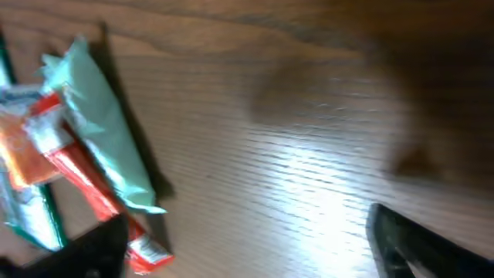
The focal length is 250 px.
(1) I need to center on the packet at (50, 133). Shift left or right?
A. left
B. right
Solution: A.
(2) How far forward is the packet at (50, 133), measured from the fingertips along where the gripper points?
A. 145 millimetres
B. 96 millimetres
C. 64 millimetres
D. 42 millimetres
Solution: C.
